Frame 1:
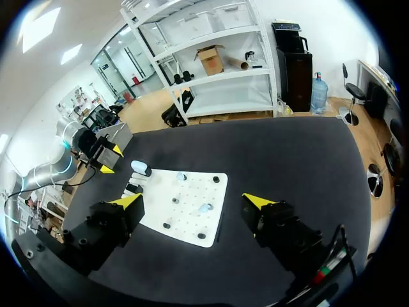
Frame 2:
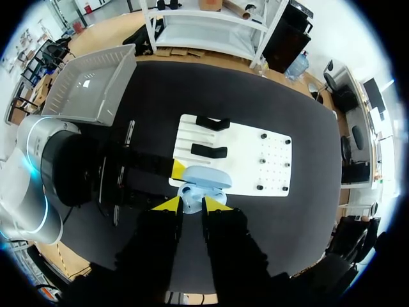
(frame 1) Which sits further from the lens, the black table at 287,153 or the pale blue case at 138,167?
The pale blue case

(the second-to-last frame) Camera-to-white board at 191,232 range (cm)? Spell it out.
Twenty-three centimetres

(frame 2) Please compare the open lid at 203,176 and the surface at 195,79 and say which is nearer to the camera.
The open lid at 203,176

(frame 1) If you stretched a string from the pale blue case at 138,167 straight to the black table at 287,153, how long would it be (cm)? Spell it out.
Thirty-eight centimetres

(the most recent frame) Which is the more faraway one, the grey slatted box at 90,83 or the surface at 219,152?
The grey slatted box at 90,83

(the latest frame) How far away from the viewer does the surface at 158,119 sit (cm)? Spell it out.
Thirty centimetres

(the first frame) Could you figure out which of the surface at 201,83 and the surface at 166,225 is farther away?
The surface at 201,83

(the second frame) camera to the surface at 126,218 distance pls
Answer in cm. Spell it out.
Twenty-five centimetres

